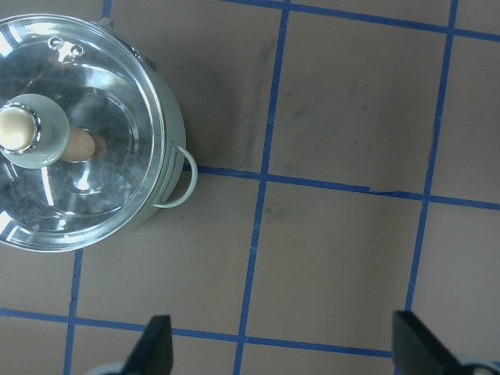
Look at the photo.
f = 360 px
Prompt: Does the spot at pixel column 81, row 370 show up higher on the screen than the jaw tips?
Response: Nope

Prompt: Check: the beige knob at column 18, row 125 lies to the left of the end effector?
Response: Yep

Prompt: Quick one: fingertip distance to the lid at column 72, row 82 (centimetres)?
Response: 40.4

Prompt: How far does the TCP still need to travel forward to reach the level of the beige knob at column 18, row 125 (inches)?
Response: 6.0

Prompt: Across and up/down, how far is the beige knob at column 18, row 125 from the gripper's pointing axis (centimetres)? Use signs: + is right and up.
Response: -20.9, 9.7

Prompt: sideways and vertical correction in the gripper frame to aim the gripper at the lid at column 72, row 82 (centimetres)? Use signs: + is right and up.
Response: -23.0, 15.9

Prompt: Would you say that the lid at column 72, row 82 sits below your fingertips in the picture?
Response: Nope

